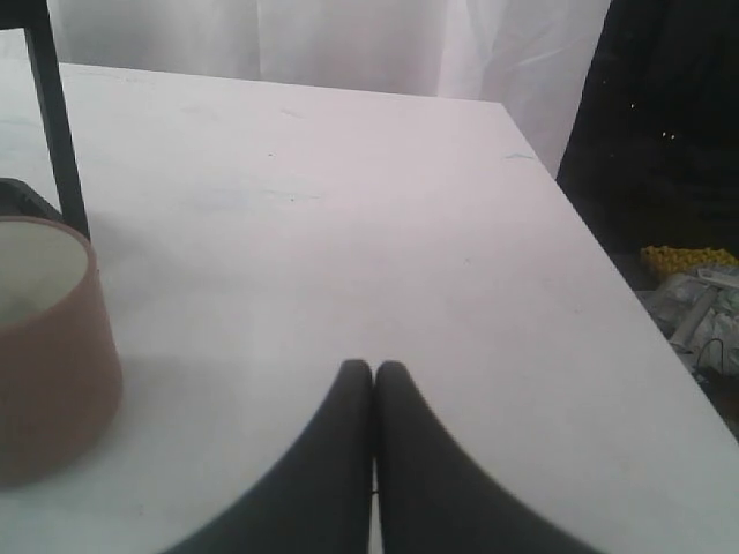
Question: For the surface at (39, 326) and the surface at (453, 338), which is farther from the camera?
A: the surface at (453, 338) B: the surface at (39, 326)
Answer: A: the surface at (453, 338)

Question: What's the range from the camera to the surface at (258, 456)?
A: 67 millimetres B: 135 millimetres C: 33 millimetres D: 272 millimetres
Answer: D: 272 millimetres

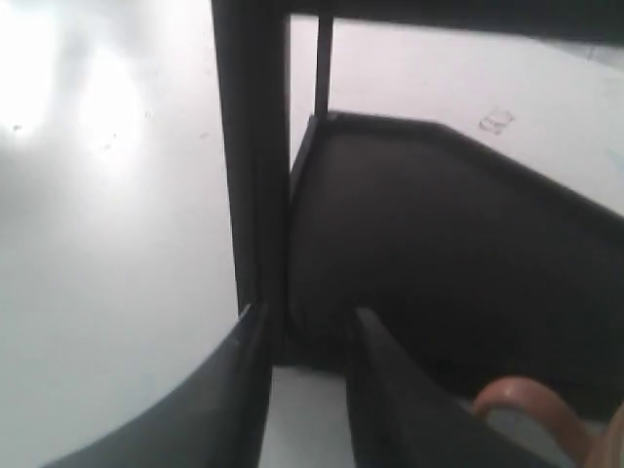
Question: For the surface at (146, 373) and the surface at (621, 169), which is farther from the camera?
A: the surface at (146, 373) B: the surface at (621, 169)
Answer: B: the surface at (621, 169)

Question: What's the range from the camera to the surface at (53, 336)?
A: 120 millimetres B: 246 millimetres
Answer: B: 246 millimetres

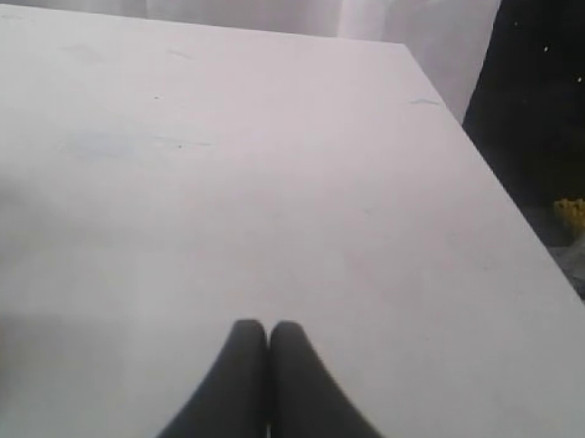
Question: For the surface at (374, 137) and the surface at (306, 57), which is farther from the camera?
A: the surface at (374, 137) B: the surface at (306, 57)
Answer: B: the surface at (306, 57)

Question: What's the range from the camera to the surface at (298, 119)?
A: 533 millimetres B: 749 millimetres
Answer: A: 533 millimetres

